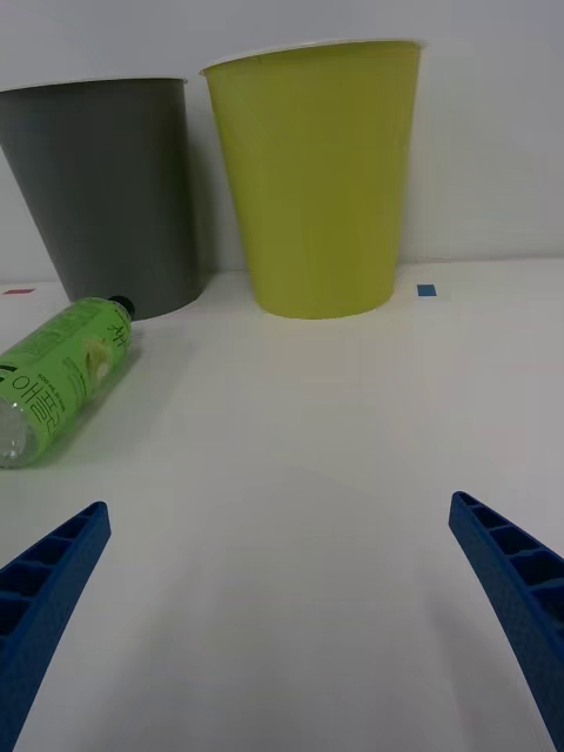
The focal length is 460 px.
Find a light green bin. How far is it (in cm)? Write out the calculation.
Position in the image: (319, 178)
Edges: (310, 44), (329, 317)
Size in pixels = √((329 - 310)² + (317 - 44)²) = 274 px
True size ≈ 22.8 cm
Depth = focal length × true size / size in pixels = 460 × 22.8 / 274 = 38.3 cm
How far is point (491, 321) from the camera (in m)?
0.429
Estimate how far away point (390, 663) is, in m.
0.174
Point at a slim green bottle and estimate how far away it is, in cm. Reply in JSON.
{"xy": [60, 374], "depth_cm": 30.8}
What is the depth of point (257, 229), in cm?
44.5
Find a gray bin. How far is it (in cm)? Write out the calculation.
Position in the image: (112, 189)
Edges: (28, 208), (192, 193)
Size in pixels = √((192 - 28)² + (208 - 193)²) = 165 px
True size ≈ 17.0 cm
Depth = focal length × true size / size in pixels = 460 × 17.0 / 165 = 47.4 cm
